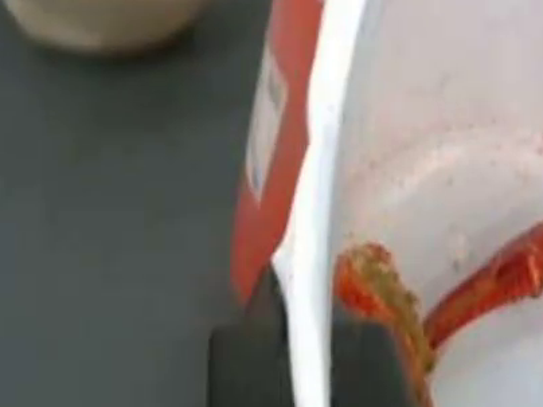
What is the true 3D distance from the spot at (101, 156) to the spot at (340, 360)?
30.8 centimetres
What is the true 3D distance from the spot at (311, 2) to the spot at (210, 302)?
16.6 centimetres
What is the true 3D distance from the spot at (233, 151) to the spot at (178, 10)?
7.4 centimetres
